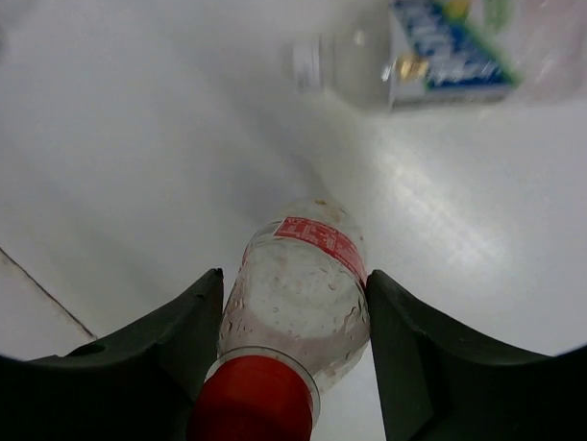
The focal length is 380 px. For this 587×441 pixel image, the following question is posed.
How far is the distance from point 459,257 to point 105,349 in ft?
0.878

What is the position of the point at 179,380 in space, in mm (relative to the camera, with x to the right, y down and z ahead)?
(-26, 37, 87)

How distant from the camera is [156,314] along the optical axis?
0.096 metres

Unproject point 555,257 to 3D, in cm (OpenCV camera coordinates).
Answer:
(19.6, 2.7, 27.4)

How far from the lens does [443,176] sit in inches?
10.89

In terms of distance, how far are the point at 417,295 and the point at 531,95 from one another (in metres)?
0.166

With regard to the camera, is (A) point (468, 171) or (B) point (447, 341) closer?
(B) point (447, 341)

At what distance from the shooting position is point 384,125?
0.908 feet

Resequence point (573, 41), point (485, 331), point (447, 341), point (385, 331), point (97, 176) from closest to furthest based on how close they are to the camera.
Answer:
point (447, 341), point (385, 331), point (573, 41), point (485, 331), point (97, 176)

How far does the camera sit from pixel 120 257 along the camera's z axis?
0.330 meters

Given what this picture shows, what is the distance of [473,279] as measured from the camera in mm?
287

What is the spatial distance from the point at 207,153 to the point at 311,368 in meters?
0.224

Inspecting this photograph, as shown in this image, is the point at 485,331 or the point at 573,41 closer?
the point at 573,41

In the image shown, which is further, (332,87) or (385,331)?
(332,87)

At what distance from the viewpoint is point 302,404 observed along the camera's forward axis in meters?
0.096

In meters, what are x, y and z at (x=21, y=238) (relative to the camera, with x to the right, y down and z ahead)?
(-0.244, 0.016, 0.342)

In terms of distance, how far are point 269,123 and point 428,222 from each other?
142 mm

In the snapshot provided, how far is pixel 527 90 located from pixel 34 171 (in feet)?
1.300

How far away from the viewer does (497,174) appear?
10.65 inches

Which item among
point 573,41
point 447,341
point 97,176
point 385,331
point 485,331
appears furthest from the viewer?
point 97,176

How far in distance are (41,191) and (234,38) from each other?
0.696 ft

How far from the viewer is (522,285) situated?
282 millimetres

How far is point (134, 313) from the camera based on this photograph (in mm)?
338
